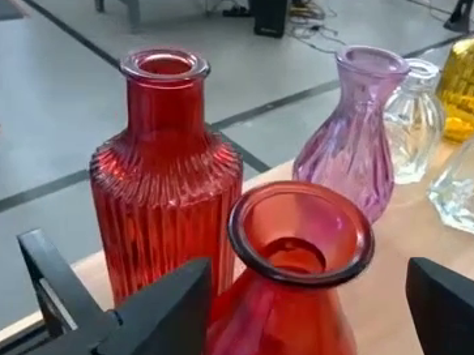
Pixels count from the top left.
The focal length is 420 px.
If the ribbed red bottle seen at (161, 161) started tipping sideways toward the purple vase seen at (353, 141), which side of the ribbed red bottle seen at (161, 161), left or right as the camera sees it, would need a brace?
right

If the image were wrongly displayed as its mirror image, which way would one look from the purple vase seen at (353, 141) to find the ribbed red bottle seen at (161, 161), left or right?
right

